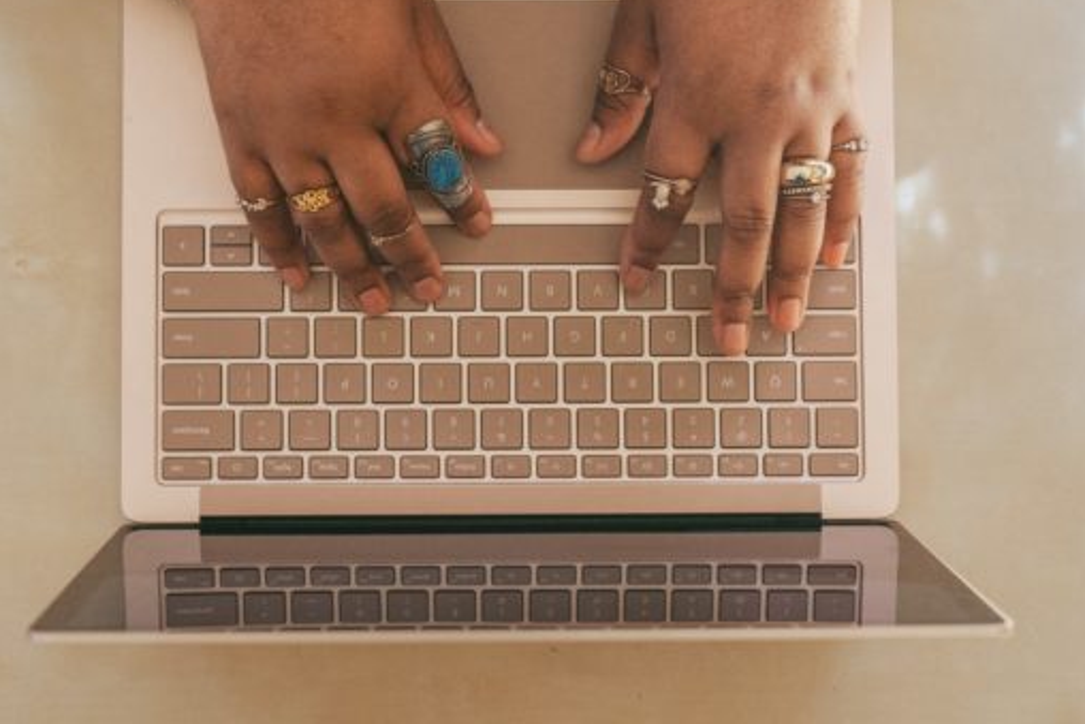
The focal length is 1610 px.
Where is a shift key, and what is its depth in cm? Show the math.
Position in the image: (218, 291)
Edges: (161, 291), (278, 291)
Span in the image = 278 - 161 = 117 px
Physical span ≈ 4.6 cm
Depth = focal length · physical span / span in the image = 1610 · 4.6 / 117 = 63.3 cm
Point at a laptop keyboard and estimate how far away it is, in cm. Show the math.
Position in the image: (498, 368)
Edges: (159, 355), (857, 381)
Span in the image = √((857 - 159)² + (381 - 355)²) = 698 px
Physical span ≈ 27.3 cm
Depth = focal length · physical span / span in the image = 1610 · 27.3 / 698 = 63.0 cm
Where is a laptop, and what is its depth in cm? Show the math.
Position in the image: (494, 389)
Edges: (127, 347), (895, 441)
Span in the image = √((895 - 127)² + (441 - 347)²) = 774 px
Physical span ≈ 30.2 cm
Depth = focal length · physical span / span in the image = 1610 · 30.2 / 774 = 62.8 cm
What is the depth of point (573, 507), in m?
0.63
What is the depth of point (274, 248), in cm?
62.7
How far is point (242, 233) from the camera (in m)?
0.63
